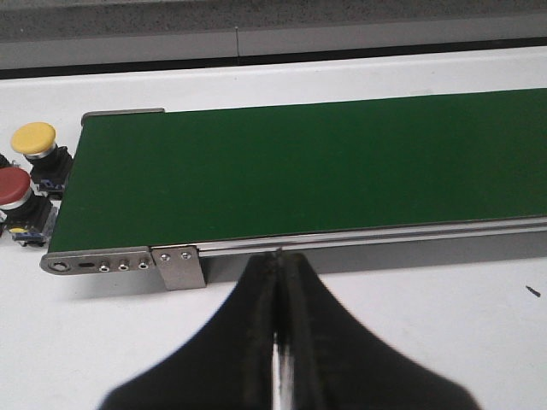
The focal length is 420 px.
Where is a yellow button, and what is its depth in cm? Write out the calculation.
Position in the image: (32, 138)
Edges: (12, 138), (55, 138)
Span in the image = 55 - 12 = 43 px
Physical span ≈ 3.7 cm
Distance from the camera = focal length × physical span / span in the image = 420 × 3.7 / 43 = 36.1 cm
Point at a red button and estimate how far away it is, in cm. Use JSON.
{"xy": [14, 178], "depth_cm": 34.6}
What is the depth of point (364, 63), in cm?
56.9
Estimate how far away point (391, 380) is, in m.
0.062
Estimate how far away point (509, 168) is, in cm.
36.1
